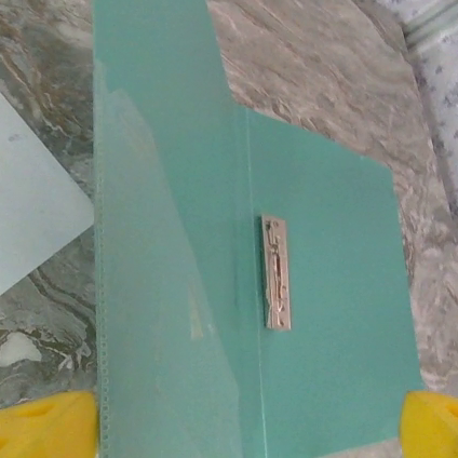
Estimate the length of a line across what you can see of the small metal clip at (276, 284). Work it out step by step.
Actual size ≈ 9.6 cm
Endpoints: (273, 217), (279, 330)
Size in pixels = √((279 - 273)² + (330 - 217)²) = 113 px
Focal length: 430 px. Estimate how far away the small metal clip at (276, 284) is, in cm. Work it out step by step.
Distance = focal length × actual size / size in pixels = 430 × 9.6 / 113 = 36.5 cm
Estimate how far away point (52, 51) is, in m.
0.285
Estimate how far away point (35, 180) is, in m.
0.258
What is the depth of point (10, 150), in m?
0.253
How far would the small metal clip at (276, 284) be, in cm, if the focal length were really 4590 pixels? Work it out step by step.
Distance = focal length × actual size / size in pixels = 4590 × 9.6 / 113 = 389.9 cm
